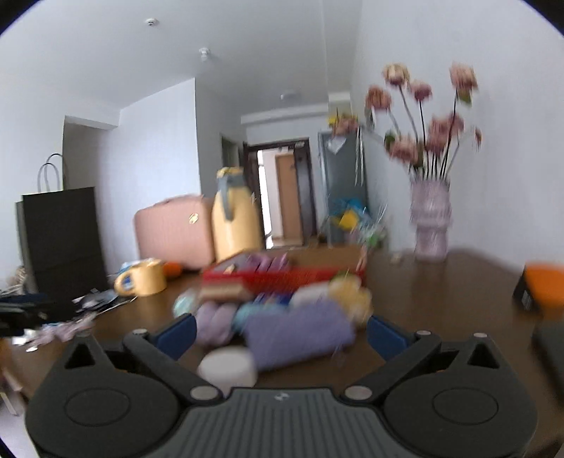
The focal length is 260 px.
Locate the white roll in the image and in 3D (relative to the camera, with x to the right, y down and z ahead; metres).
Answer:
(229,368), at (-0.055, 0.118, 0.251)

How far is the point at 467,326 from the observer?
303 mm

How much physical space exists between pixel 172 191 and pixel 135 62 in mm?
1673

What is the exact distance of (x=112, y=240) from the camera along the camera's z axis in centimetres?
326.3

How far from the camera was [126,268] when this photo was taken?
669 millimetres

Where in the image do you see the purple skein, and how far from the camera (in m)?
[300, 335], 0.309 m

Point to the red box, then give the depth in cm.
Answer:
(282, 277), 47.2 cm

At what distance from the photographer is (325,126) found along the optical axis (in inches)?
173.50

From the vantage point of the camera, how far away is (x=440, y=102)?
0.77 m

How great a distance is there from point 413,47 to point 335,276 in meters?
1.19

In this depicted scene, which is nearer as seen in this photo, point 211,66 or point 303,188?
point 211,66

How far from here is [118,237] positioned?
3.23 metres

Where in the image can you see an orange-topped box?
(543, 285)

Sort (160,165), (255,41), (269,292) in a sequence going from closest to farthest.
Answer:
1. (269,292)
2. (255,41)
3. (160,165)

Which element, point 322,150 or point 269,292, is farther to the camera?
point 322,150

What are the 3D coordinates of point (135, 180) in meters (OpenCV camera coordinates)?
(-1.972, -0.993, 3.002)

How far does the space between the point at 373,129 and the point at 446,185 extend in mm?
1850

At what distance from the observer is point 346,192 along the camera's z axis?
3.12 metres

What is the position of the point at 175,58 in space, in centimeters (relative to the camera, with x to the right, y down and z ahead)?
(-115.2, -210.8, 205.1)

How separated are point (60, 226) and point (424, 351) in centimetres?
76.7

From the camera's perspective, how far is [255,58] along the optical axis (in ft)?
7.81
